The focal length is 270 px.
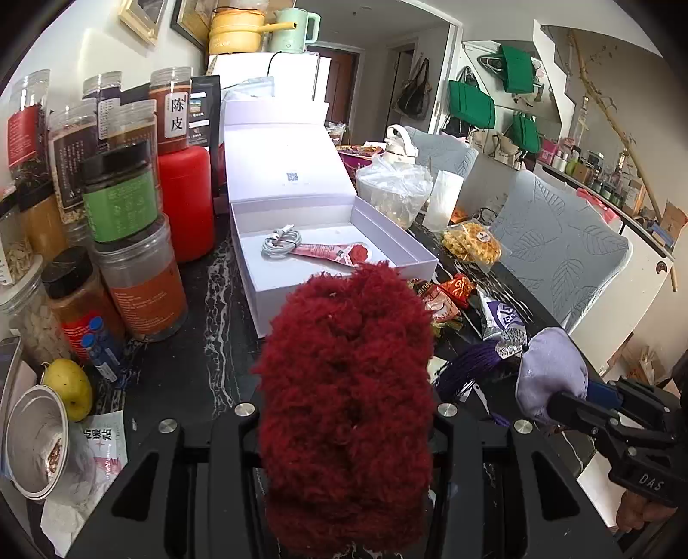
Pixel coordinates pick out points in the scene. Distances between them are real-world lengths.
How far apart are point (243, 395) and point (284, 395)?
169 millimetres

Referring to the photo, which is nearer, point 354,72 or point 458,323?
point 458,323

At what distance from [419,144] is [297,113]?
2.009 feet

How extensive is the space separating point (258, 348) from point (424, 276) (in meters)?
0.21

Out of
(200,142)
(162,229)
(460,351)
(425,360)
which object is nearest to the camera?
(425,360)

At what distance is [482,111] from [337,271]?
2.07m

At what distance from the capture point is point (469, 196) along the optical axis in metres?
2.18

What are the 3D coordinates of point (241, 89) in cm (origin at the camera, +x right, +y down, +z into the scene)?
(-25.9, -51.9, 49.5)

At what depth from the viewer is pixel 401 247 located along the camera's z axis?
37.3 centimetres

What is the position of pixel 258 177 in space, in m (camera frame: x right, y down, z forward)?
(-0.140, -0.189, 0.395)

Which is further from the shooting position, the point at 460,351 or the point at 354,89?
the point at 354,89

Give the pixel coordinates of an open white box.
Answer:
(298,279)

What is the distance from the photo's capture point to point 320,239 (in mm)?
418

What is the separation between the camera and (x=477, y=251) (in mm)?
405

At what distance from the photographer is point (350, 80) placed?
300.2 cm

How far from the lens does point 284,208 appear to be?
410 millimetres

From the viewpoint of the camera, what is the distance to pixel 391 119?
2.64 m

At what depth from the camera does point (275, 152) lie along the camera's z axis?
43.1cm
